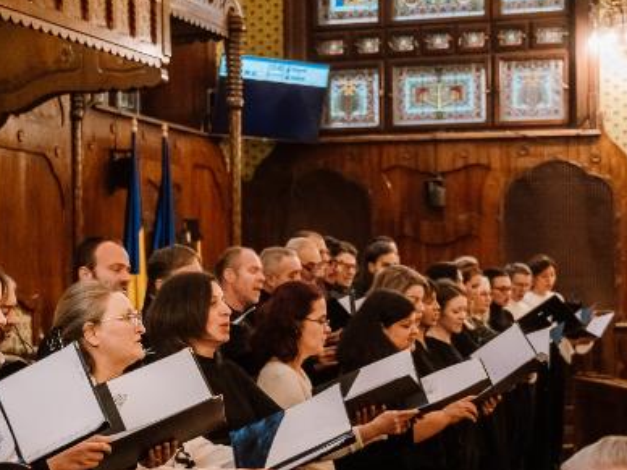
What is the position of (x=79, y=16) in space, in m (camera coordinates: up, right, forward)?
(1.03, -1.10, 5.97)

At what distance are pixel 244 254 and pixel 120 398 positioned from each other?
7.90 ft

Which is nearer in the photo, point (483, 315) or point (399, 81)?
point (483, 315)

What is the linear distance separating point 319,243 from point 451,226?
603 cm

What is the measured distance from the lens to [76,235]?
824 centimetres

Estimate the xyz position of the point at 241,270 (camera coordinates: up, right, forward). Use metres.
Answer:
(-0.15, -0.31, 5.51)

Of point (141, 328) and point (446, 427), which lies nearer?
point (141, 328)

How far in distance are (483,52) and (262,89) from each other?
7.70ft

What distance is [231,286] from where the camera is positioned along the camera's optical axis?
5.51m

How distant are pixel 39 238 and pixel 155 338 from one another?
466 centimetres

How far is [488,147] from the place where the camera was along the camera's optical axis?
1301 cm

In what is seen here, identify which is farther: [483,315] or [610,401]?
[610,401]

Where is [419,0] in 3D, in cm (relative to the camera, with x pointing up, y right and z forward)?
(239, 107, 1322)

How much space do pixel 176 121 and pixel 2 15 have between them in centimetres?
638

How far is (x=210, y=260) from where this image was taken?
11.9 meters

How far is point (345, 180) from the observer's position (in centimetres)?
1320

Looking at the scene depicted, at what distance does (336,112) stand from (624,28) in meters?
2.90

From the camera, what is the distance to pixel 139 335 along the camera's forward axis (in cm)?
350

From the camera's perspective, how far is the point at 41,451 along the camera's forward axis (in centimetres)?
267

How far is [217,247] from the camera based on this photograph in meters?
12.1

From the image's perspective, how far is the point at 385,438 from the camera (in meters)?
4.74

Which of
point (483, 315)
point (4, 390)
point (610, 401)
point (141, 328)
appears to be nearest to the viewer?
point (4, 390)

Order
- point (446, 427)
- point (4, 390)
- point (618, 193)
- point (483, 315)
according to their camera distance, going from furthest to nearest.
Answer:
point (618, 193) > point (483, 315) > point (446, 427) > point (4, 390)
